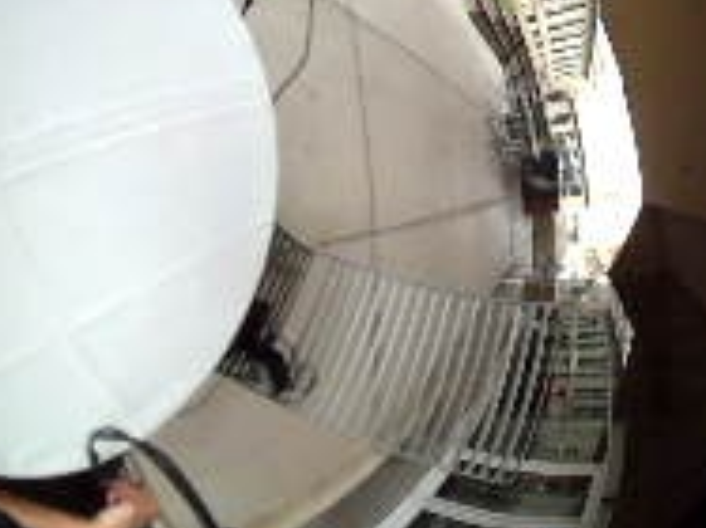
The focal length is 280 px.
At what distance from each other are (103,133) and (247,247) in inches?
8.49

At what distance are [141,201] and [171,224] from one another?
0.138 ft

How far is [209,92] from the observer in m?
0.270

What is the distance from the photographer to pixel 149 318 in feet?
0.839

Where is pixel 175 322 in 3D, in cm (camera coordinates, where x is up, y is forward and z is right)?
(-7.3, 28.1, -19.3)

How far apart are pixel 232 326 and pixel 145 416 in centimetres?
15.4

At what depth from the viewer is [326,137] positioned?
148.8 cm

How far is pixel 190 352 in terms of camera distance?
297 mm

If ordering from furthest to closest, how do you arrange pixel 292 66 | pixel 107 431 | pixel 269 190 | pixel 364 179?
pixel 364 179 > pixel 292 66 > pixel 269 190 > pixel 107 431

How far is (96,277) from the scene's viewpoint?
8.23 inches

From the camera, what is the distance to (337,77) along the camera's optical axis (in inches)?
59.15

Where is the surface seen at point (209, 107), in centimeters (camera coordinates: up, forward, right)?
(18.5, 27.5, -16.6)

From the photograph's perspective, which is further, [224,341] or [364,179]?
[364,179]

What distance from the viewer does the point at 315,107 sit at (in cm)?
139.8

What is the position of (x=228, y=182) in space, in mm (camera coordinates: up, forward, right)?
(97, 314, -150)

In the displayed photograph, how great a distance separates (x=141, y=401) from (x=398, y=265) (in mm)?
2056

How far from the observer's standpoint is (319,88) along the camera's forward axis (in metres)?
1.402

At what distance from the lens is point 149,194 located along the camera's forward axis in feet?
0.791

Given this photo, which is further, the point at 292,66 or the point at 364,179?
the point at 364,179

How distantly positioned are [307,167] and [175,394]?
130.7 cm

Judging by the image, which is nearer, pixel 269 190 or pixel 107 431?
pixel 107 431

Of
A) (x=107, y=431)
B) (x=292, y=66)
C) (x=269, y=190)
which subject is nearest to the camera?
(x=107, y=431)

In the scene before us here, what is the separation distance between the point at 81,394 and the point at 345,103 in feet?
5.880
